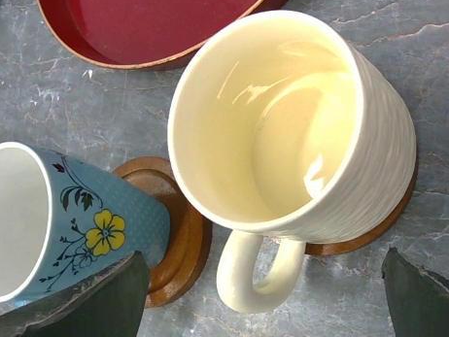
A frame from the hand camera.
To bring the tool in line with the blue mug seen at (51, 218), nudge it left.
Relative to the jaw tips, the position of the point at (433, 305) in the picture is lower.
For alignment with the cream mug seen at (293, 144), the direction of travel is right.
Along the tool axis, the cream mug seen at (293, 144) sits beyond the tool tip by 10.7cm.
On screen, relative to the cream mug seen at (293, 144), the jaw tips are lower.
